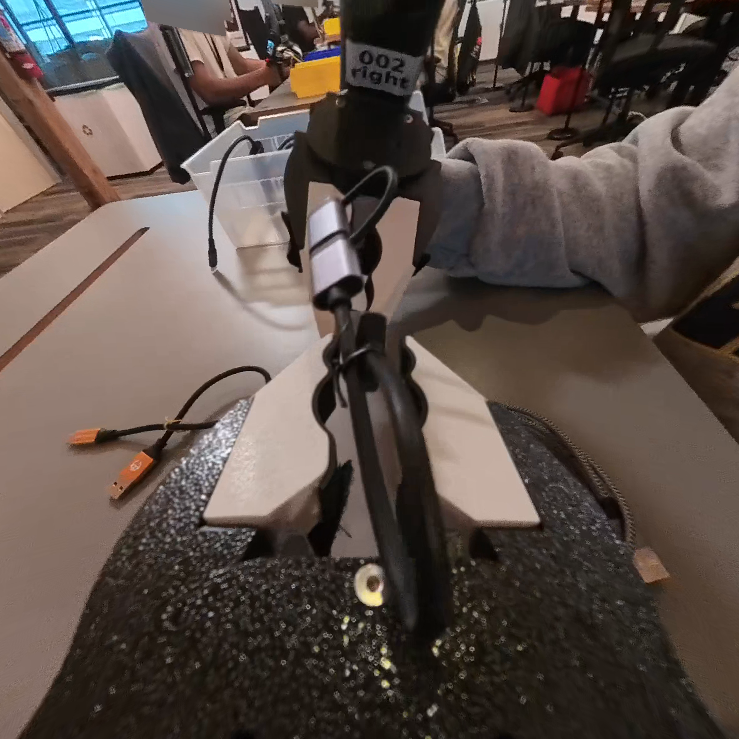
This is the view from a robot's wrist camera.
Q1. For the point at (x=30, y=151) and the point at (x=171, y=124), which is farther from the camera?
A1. point at (x=30, y=151)

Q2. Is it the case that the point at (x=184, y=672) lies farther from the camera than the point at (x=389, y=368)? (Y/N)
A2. N

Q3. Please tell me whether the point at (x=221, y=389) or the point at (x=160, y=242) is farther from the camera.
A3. point at (x=160, y=242)

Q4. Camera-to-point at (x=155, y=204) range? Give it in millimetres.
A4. 588

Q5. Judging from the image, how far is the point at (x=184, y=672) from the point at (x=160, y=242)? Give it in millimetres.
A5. 565

